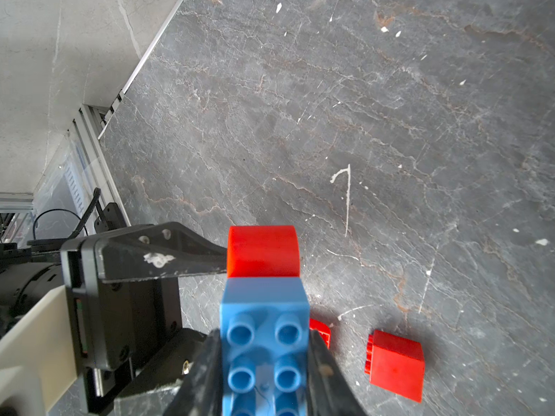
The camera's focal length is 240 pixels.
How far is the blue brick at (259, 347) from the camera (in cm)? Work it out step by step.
True span ≈ 2.9 cm
Opposite edges: (222, 347), (307, 347)
Span in the image = 307 - 222 = 85 px
Depth = focal length * true span / span in the image = 240 * 2.9 / 85 = 8.2 cm
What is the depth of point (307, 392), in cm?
8.1
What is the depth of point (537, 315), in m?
0.181
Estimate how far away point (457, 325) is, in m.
0.203
